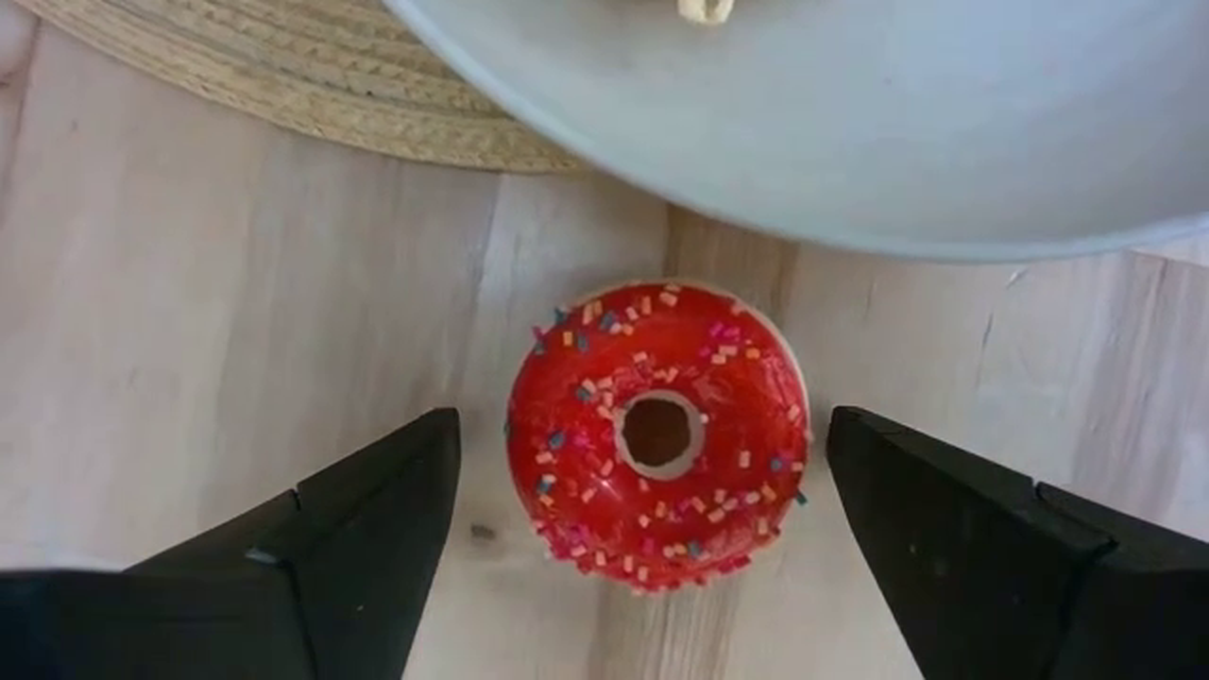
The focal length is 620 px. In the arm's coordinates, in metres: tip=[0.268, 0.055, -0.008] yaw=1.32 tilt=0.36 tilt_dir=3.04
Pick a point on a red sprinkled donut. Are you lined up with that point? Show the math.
Red sprinkled donut: pixel (658, 435)
Going straight down, the gripper lands at: (662, 445)
Offset right in the picture ≈ 0.000 m
Offset up in the picture ≈ 0.002 m
Picture right, in the arm's axes = (cos(yaw), sin(yaw)) = (cos(1.32), sin(1.32)) = (0.248, 0.969)
Picture up, in the arm's axes = (-sin(yaw), cos(yaw)) = (-0.969, 0.248)
Move = offset right · picture right + offset up · picture up = 0.000 · (0.248, 0.969) + 0.002 · (-0.969, 0.248) = (-0.002, 0.000) m
Goal = tip + move = (0.268, 0.055) + (-0.002, 0.000) = (0.266, 0.055) m
Length of the move = √((-0.002)² + 0.000²) = 0.002 m
Lined up (within 0.02 m)? 0.002 < 0.02, so yes
